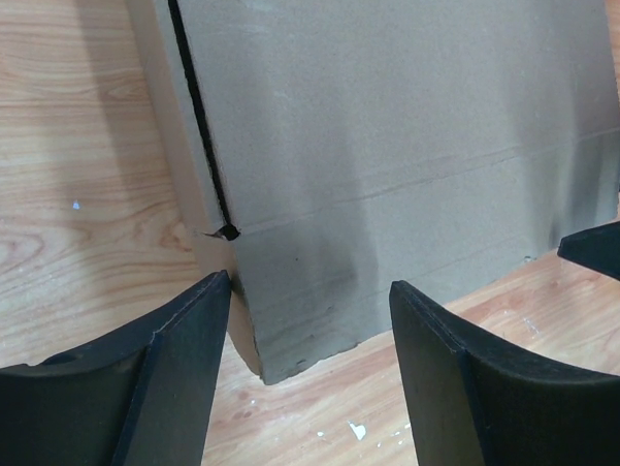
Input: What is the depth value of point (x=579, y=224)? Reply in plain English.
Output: The camera sees point (x=579, y=224) at a depth of 24.3 cm.
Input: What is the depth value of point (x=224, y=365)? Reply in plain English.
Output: The camera sees point (x=224, y=365) at a depth of 21.2 cm.
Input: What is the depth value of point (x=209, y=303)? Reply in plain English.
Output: The camera sees point (x=209, y=303) at a depth of 12.1 cm.
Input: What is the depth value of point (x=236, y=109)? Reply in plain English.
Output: The camera sees point (x=236, y=109) at a depth of 13.6 cm.
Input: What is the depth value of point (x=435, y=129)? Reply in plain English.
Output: The camera sees point (x=435, y=129) at a depth of 18.0 cm.
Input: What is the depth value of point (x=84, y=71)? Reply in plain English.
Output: The camera sees point (x=84, y=71) at a depth of 17.6 cm.
